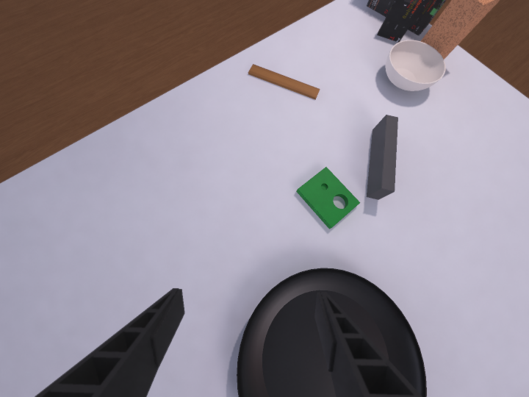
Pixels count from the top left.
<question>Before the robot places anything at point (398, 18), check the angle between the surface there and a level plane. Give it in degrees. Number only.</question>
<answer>90</answer>
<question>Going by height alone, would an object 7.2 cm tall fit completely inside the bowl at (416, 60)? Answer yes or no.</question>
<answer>No</answer>
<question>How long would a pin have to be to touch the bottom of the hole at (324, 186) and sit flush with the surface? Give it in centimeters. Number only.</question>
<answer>0.4</answer>
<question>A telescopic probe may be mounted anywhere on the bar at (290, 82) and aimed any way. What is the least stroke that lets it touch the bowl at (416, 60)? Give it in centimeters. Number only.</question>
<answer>11.6</answer>
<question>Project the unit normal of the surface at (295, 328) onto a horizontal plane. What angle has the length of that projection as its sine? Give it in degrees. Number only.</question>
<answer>0</answer>
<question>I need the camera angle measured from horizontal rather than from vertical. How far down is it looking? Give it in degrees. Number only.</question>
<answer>73</answer>
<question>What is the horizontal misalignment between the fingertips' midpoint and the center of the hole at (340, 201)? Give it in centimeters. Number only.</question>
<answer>16.3</answer>
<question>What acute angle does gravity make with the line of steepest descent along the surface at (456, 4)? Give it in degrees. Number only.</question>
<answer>0</answer>
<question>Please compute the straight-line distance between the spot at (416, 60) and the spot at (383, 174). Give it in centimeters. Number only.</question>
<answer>26.5</answer>
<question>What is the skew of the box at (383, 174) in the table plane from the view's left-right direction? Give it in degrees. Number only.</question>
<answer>77</answer>
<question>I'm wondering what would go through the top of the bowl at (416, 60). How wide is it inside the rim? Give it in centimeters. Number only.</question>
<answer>9.1</answer>
